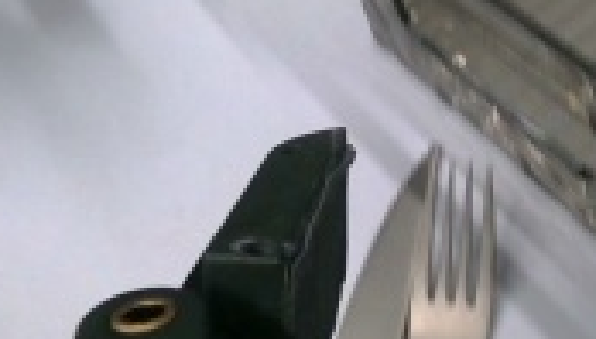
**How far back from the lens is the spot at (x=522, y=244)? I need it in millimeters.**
around 211 mm

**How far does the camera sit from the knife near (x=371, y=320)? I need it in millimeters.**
around 212 mm

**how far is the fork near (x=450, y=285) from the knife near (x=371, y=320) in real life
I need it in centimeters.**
around 2.4 cm

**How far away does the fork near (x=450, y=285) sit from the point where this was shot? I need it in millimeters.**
around 212 mm

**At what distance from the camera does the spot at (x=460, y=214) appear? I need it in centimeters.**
around 22.3 cm

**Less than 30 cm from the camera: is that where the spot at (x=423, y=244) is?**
yes

